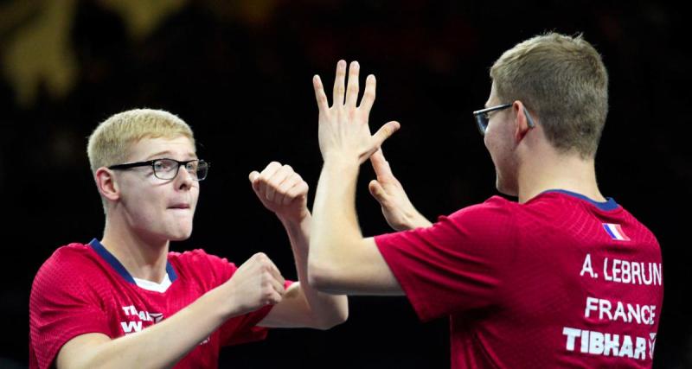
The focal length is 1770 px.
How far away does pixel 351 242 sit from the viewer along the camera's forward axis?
5246mm

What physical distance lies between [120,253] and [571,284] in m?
2.34

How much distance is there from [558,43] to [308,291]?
1885mm

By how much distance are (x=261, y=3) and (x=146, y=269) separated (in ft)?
34.6

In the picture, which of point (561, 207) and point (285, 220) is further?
point (285, 220)

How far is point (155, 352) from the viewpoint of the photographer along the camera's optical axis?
5.89 metres

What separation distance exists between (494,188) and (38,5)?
621 cm

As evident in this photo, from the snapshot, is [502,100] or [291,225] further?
[291,225]

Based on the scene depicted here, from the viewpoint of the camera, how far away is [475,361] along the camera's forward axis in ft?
17.7

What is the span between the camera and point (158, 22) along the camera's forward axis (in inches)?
669

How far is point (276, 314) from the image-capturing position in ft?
24.3

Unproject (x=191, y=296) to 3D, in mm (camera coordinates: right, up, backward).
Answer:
(-624, -455, -7156)

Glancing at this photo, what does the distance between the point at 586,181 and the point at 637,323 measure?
48cm

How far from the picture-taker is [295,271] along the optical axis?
12.3 metres

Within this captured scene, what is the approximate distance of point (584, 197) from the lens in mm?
5543

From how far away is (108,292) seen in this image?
6605 mm

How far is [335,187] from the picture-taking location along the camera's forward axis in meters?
5.47

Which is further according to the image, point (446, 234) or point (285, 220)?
point (285, 220)

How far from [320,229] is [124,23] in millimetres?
11548

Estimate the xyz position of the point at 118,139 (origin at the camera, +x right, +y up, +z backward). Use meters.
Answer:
(-0.91, 0.18, -7.09)

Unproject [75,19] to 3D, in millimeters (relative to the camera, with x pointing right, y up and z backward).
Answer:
(-2489, 1521, -16297)
